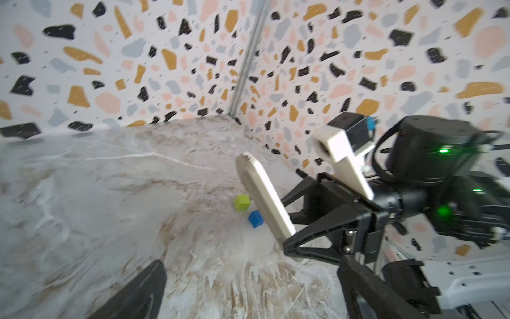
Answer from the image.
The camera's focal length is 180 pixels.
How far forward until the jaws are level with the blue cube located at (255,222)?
280 mm.
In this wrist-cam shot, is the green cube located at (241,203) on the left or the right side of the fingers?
Left.
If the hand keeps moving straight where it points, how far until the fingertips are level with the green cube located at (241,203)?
310 mm.
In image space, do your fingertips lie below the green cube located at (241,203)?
Yep.
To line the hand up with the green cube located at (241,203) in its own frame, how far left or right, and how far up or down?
Left 20 mm / down 193 mm.
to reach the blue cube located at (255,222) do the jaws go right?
Yep.
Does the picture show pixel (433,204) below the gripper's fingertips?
Nope.
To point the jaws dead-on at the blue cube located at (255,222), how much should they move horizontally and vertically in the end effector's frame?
Right 15 mm / down 225 mm.
